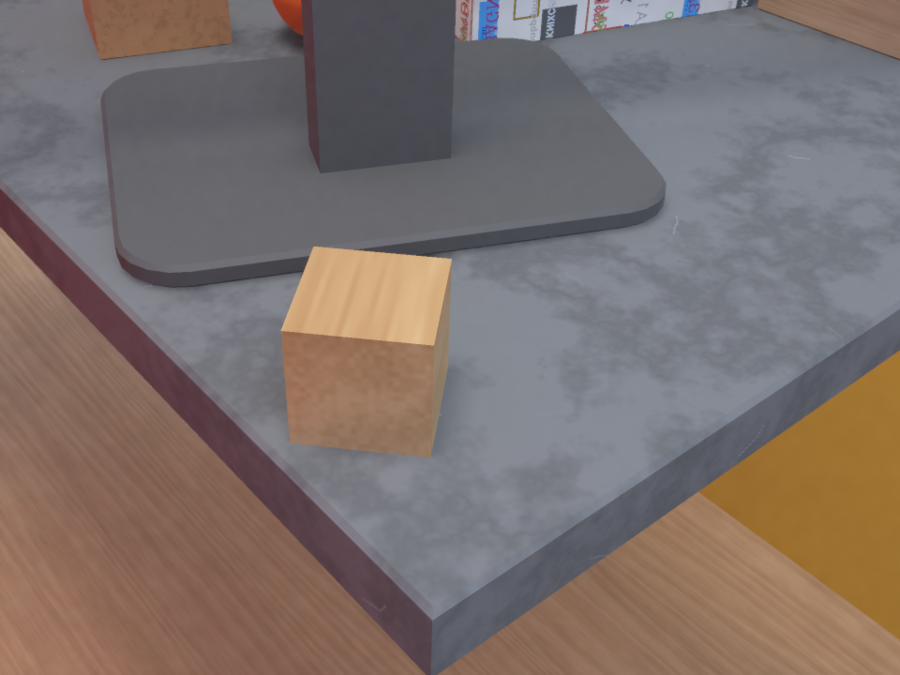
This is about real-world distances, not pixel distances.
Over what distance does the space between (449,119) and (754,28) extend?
0.241 meters

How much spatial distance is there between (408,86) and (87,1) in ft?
0.676

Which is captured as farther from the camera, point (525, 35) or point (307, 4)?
point (525, 35)

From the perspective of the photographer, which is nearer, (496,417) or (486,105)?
(496,417)

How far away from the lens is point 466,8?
564 millimetres

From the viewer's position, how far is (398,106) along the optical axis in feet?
1.446

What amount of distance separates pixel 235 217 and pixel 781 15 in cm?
35.5

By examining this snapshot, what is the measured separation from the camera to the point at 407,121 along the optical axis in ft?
1.463

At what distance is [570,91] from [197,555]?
993 millimetres

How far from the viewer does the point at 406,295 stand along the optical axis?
1.076 ft

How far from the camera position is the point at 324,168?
0.448 meters

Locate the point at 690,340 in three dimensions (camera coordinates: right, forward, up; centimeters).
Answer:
(8.4, 38.6, -0.1)

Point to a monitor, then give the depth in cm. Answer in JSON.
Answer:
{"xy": [364, 150], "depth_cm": 44.8}

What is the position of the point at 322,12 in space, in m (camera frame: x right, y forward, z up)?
(-0.047, 0.409, 0.119)

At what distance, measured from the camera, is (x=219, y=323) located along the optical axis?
1.265 feet

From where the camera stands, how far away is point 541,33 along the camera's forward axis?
1.907 feet

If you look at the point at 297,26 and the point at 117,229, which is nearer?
the point at 117,229

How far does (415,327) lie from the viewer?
0.316 metres
